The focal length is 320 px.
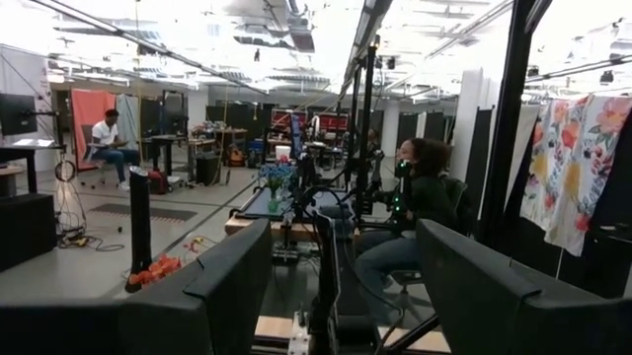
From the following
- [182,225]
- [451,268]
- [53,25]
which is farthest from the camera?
[53,25]

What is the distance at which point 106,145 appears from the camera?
5131mm

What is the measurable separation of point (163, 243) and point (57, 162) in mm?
1811

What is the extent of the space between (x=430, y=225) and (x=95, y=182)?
6605 mm

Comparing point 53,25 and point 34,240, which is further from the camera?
point 53,25

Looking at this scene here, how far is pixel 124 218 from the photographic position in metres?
4.12

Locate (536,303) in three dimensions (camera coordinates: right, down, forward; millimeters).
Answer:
(39, 22, 56)

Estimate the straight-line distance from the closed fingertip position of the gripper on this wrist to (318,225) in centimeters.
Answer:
60.9

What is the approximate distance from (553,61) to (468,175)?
1703mm

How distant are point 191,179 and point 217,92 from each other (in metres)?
1.71

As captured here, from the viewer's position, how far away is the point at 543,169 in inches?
115.56

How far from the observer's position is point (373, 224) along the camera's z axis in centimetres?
197.4

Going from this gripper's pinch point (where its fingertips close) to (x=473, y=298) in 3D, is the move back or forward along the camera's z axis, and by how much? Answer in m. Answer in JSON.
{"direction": "back", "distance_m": 0.037}

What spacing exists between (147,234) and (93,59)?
441.2 centimetres

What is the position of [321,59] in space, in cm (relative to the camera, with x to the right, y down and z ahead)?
(6.2, -213.5, 565.3)

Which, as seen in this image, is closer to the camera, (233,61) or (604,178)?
(604,178)

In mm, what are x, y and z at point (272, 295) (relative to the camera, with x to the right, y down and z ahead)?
(-323, 812, 2250)

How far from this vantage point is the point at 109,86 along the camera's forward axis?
18.035 feet

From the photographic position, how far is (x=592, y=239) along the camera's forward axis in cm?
233.5

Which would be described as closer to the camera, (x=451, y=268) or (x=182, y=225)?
(x=451, y=268)

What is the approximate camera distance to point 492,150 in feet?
2.25

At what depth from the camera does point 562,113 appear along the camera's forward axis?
270.5 cm

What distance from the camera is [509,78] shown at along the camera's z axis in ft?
2.11

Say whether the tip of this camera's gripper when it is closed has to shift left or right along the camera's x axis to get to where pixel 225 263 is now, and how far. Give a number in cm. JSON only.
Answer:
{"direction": "left", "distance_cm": 3.1}

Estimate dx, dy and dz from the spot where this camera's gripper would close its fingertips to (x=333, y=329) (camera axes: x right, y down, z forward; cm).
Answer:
(1.5, 22.4, 40.8)

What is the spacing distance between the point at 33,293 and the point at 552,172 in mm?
4364

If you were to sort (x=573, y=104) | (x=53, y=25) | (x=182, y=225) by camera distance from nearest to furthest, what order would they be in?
(x=573, y=104)
(x=182, y=225)
(x=53, y=25)
